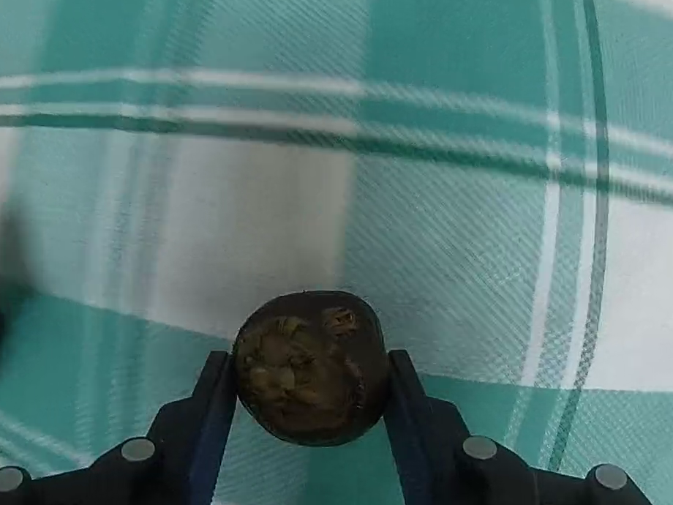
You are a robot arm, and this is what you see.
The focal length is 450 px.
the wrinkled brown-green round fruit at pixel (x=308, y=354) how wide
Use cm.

3.8 cm.

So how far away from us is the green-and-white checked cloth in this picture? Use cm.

16.1 cm.

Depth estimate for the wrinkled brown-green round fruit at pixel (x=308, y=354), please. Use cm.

10.4 cm.

